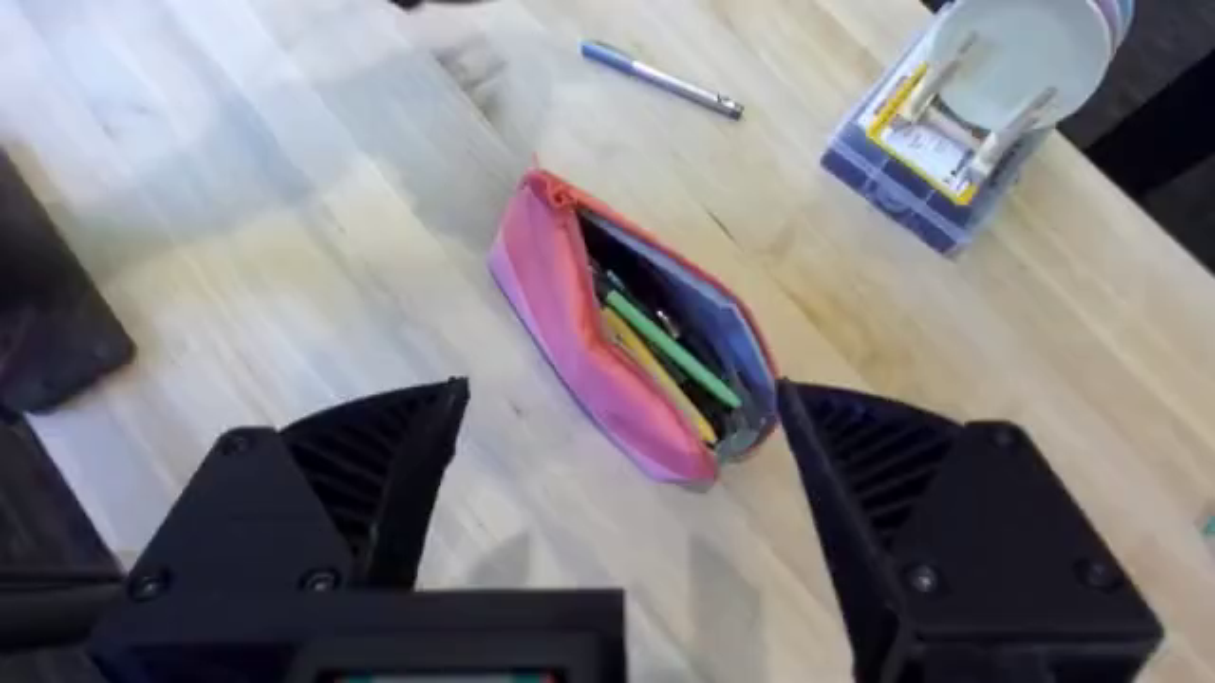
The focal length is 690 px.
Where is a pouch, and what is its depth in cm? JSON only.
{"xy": [562, 230], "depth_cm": 42.6}
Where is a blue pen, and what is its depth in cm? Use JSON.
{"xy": [600, 54], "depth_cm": 56.9}
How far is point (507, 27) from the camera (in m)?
0.57
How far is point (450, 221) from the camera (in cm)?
51.1
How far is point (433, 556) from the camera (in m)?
0.44
